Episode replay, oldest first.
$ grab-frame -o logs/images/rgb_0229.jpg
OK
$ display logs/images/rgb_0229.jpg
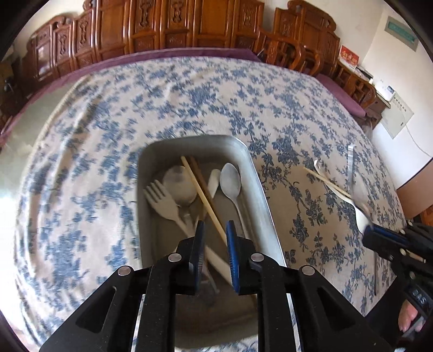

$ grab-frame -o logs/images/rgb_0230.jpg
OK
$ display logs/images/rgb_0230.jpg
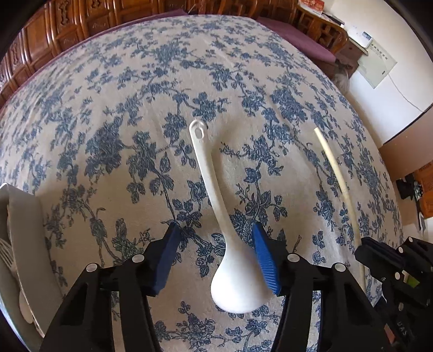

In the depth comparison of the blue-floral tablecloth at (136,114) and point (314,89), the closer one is the blue-floral tablecloth at (136,114).
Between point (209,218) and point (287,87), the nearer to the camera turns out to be point (209,218).
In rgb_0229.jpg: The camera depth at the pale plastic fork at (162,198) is 182 mm.
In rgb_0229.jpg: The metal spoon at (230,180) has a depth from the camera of 203 mm.
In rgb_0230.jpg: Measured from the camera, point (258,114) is 175 mm away.
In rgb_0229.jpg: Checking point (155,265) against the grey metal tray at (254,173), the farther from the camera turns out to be the grey metal tray at (254,173).
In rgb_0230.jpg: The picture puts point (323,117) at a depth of 196 mm.
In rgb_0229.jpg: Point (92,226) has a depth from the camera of 166 mm.
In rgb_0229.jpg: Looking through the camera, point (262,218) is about 164 mm away.
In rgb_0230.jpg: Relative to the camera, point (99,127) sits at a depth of 145 mm.
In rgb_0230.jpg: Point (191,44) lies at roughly 219 mm from the camera.
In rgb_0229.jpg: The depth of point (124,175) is 207 mm.
